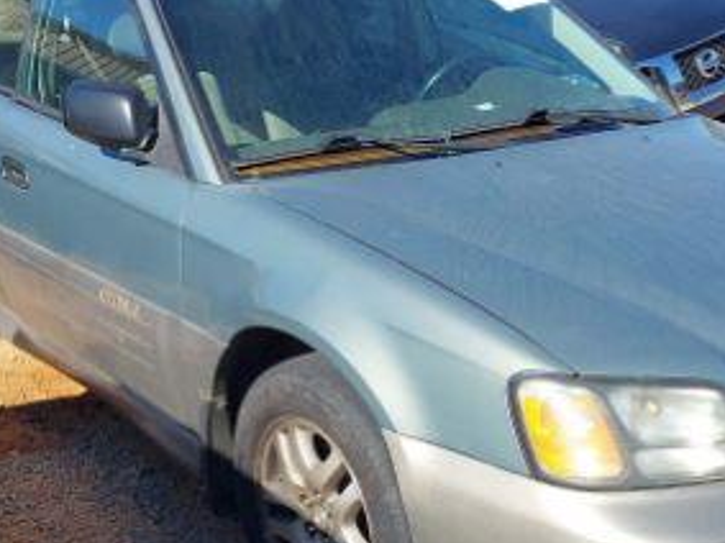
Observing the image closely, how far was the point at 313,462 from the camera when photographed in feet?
10.3

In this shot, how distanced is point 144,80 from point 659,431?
176 centimetres

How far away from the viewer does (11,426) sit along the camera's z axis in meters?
4.73

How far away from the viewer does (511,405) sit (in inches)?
103

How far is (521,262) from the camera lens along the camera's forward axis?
9.73 feet

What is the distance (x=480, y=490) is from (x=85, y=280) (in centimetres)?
162

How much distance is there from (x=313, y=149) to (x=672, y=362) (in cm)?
122

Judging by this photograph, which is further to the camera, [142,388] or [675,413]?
[142,388]

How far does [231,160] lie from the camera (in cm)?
344

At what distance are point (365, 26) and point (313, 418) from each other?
1353 millimetres

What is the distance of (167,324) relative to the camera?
11.5 ft

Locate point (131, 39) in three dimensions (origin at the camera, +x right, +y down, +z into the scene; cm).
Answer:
(-61, -62, 377)

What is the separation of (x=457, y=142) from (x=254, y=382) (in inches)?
34.6

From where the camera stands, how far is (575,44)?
14.2 feet

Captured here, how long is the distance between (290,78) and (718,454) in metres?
1.63

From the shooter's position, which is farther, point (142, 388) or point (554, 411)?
point (142, 388)

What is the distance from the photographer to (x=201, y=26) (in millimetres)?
3710

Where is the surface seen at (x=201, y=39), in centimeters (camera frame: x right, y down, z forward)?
(-42, -61, 368)

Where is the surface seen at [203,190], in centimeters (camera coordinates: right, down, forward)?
(-38, -19, 340)

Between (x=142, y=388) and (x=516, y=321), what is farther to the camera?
(x=142, y=388)

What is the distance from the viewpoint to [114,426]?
185 inches
